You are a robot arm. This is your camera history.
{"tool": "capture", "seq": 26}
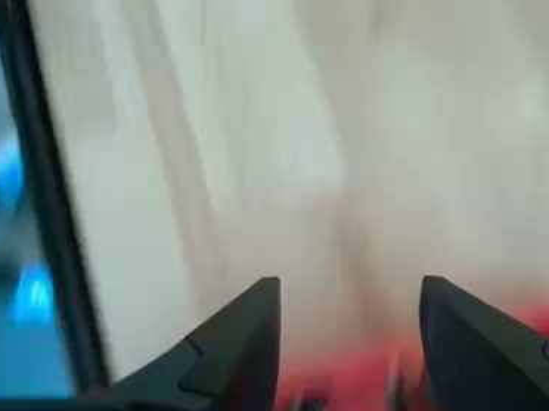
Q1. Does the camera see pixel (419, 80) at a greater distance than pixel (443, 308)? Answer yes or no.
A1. yes

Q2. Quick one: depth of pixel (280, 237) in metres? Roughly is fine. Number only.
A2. 0.31

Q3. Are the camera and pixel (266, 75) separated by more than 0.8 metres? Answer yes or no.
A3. no

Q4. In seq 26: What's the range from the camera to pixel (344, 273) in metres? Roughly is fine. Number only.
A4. 0.30

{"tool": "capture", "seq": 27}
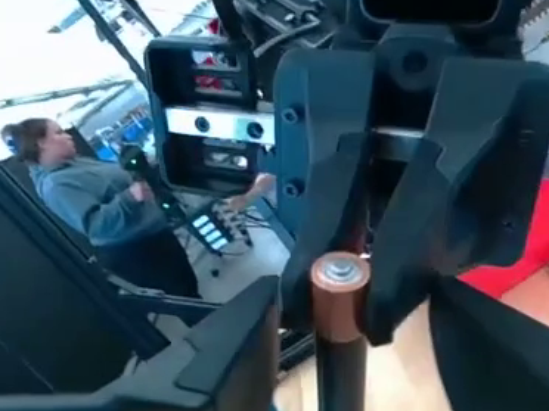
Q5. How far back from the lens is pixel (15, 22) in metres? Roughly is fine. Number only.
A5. 3.83

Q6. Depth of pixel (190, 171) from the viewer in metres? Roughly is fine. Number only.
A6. 0.19

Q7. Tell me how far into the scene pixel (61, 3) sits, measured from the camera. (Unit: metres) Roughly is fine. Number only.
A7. 3.92

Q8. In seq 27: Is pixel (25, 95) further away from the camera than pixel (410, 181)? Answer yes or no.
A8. yes

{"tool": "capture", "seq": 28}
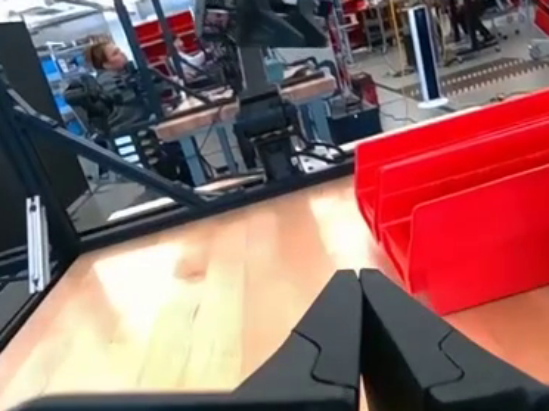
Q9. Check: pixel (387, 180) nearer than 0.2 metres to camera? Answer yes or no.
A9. no

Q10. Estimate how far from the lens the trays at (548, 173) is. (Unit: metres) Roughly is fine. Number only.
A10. 0.32

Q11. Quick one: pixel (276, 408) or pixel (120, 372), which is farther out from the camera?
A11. pixel (120, 372)

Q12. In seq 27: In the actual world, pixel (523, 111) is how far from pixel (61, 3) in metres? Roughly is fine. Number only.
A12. 4.46

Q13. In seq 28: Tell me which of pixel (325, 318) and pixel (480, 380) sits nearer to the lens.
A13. pixel (480, 380)

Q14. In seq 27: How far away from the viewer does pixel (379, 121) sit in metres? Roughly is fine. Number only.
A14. 0.15

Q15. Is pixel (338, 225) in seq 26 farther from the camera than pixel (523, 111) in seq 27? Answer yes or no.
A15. yes

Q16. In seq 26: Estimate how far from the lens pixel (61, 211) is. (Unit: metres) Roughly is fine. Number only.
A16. 0.34

